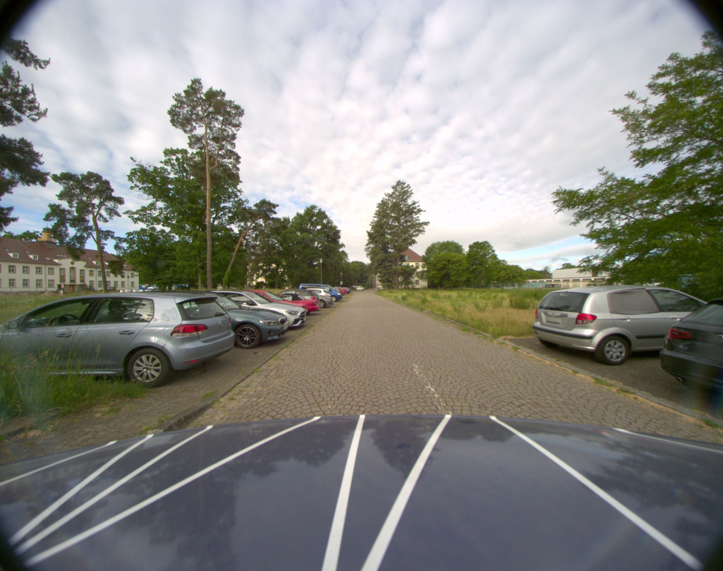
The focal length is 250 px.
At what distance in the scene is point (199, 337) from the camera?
4.28 m

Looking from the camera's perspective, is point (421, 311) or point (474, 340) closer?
point (474, 340)

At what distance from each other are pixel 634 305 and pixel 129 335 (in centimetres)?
889

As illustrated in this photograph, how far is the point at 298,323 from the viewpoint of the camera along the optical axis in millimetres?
9332

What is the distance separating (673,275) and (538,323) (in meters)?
4.39

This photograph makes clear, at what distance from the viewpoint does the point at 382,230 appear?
217 ft

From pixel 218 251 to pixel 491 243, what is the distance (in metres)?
56.4

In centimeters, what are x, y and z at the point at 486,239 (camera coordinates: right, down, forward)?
(2757, -1074, 5647)

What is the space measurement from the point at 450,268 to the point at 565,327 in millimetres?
66834

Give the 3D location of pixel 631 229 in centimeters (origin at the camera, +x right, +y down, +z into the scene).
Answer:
(753, -166, 713)

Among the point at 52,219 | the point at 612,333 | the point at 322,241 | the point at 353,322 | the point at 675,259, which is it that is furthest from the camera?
the point at 322,241

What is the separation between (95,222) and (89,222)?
9.27 feet

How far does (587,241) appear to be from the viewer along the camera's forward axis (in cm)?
715

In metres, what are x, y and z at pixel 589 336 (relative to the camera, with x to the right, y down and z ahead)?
(4.29, 0.90, 4.80)

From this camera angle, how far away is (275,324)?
22.8ft

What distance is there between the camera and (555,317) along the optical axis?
5.60 meters

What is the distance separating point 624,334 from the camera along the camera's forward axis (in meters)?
4.71

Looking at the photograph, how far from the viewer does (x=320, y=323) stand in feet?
40.0

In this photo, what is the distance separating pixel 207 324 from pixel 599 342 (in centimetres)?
723

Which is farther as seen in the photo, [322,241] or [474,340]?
[322,241]

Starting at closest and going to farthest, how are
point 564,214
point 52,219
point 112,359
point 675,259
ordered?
point 112,359, point 675,259, point 564,214, point 52,219

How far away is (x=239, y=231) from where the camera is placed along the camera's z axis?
166 feet

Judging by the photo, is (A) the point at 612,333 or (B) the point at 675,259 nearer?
(A) the point at 612,333
